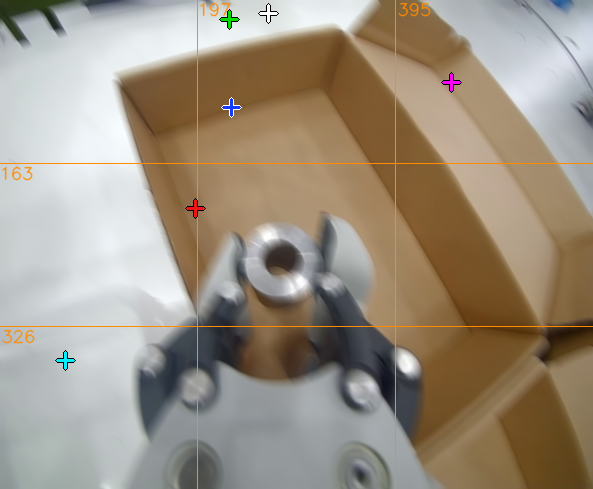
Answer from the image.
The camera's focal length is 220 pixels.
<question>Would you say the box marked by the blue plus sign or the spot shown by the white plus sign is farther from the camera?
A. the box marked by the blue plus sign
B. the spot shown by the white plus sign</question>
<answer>B.</answer>
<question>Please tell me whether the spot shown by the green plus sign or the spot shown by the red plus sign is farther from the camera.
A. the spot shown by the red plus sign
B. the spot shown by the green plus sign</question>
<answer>B.</answer>
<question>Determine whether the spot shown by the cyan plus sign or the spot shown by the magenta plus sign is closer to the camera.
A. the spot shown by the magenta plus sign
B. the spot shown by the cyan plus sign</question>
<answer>B.</answer>
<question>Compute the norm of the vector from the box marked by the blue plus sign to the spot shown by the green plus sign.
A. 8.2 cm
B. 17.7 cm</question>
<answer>B.</answer>
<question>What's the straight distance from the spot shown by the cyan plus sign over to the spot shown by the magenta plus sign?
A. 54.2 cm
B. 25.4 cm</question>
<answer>A.</answer>
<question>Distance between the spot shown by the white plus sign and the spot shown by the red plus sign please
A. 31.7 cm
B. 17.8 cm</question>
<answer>A.</answer>
